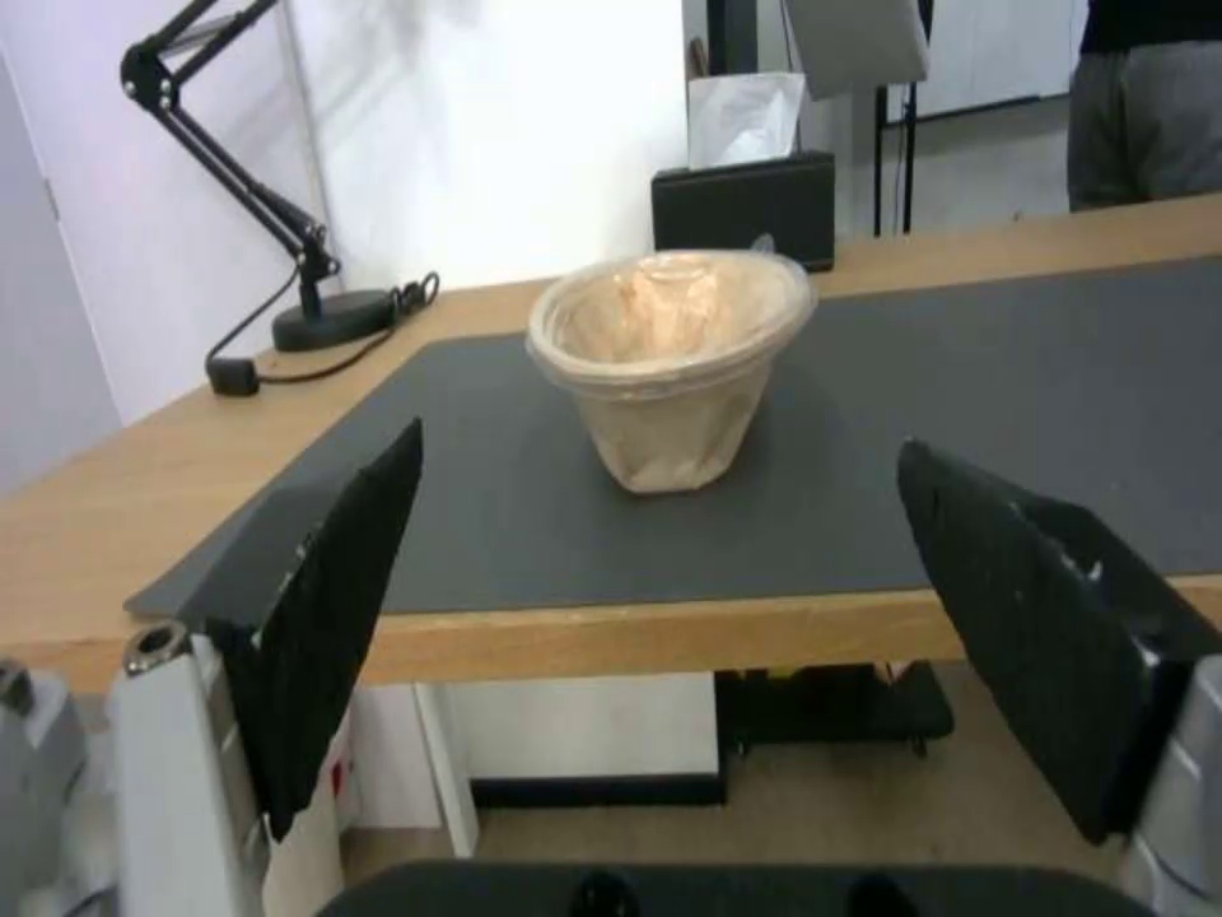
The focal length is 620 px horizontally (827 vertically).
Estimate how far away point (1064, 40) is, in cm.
244.1
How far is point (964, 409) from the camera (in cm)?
36.1
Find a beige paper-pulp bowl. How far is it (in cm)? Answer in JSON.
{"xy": [630, 341], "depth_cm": 40.3}
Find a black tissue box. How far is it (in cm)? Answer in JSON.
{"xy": [707, 208], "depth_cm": 67.4}
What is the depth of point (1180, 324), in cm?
43.5
